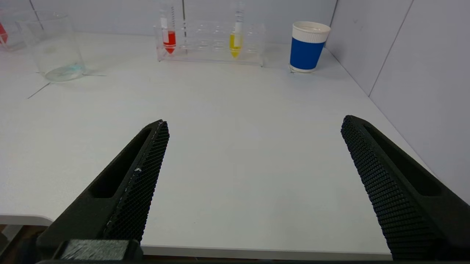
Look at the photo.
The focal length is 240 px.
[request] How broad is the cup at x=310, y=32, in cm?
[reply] 6.2 centimetres.
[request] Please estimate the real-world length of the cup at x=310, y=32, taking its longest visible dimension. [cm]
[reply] 11.0 centimetres.
